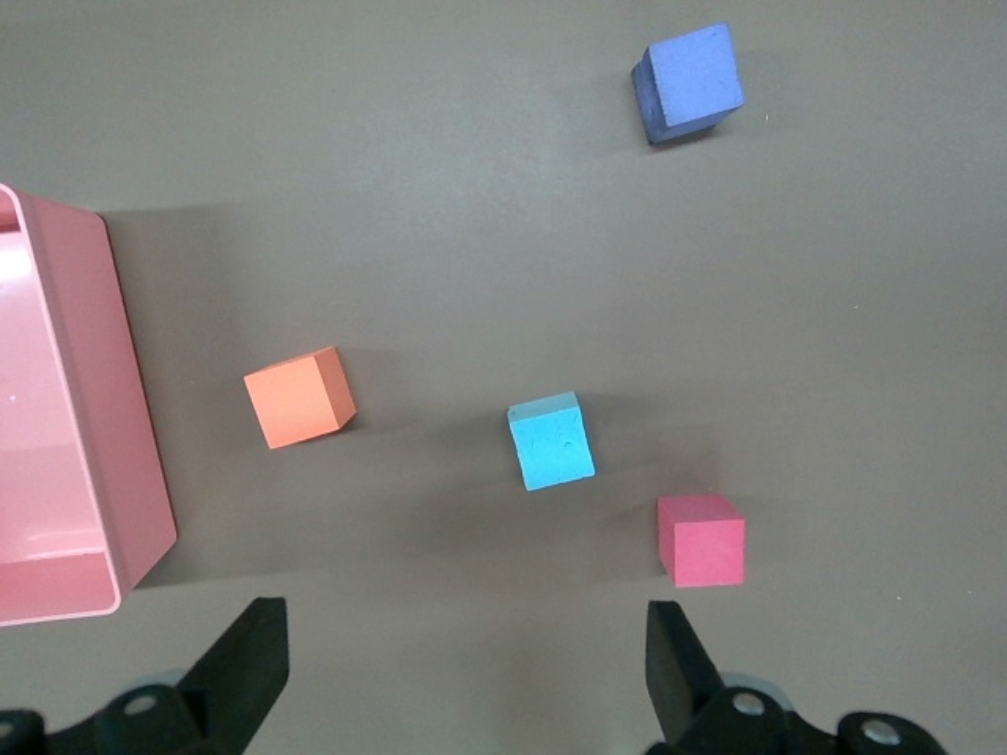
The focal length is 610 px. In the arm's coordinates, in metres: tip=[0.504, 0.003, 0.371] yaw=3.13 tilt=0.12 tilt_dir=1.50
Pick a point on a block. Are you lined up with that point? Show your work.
Block: at (302, 400)
Going straight down, the gripper lands at: (500, 365)
Offset right in the picture: about -0.154 m
Offset up in the picture: about -0.015 m
Picture right, in the arm's axes = (cos(yaw), sin(yaw)) = (cos(3.13), sin(3.13)) = (-1.000, 0.012)
Picture up, in the arm's axes = (-sin(yaw), cos(yaw)) = (-0.012, -1.000)
Move = offset right * picture right + offset up * picture up = -0.154 * (-1.000, 0.012) + (-0.015) * (-0.012, -1.000) = (0.154, 0.013) m
Goal = tip + move = (0.504, 0.003) + (0.154, 0.013) = (0.658, 0.016) m
Distance to move = sqrt(0.154^2 + 0.013^2) = 0.155 m
Lined up (within 0.02 m)? 0.155 >= 0.02, so no
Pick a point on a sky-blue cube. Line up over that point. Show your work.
Sky-blue cube: at (546, 425)
Going straight down, the gripper lands at: (500, 365)
Offset right in the picture: about 0.037 m
Offset up in the picture: about -0.038 m
Picture right, in the arm's axes = (cos(yaw), sin(yaw)) = (cos(3.13), sin(3.13)) = (-1.000, 0.012)
Picture up, in the arm's axes = (-sin(yaw), cos(yaw)) = (-0.012, -1.000)
Move = offset right * picture right + offset up * picture up = 0.037 * (-1.000, 0.012) + (-0.038) * (-0.012, -1.000) = (-0.037, 0.038) m
Goal = tip + move = (0.504, 0.003) + (-0.037, 0.038) = (0.467, 0.041) m
Distance to move = sqrt((-0.037)^2 + 0.038^2) = 0.053 m
Lined up to begin with (within 0.02 m)? 0.053 >= 0.02, so no
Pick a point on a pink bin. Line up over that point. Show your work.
Pink bin: at (57, 279)
Going straight down, the gripper lands at: (500, 365)
Offset right in the picture: about -0.318 m
Offset up in the picture: about 0.083 m
Picture right, in the arm's axes = (cos(yaw), sin(yaw)) = (cos(3.13), sin(3.13)) = (-1.000, 0.012)
Picture up, in the arm's axes = (-sin(yaw), cos(yaw)) = (-0.012, -1.000)
Move = offset right * picture right + offset up * picture up = -0.318 * (-1.000, 0.012) + 0.083 * (-0.012, -1.000) = (0.317, -0.087) m
Goal = tip + move = (0.504, 0.003) + (0.317, -0.087) = (0.821, -0.084) m
Distance to move = sqrt(0.317^2 + (-0.087)^2) = 0.329 m
Lined up to begin with (within 0.02 m)? 0.329 >= 0.02, so no
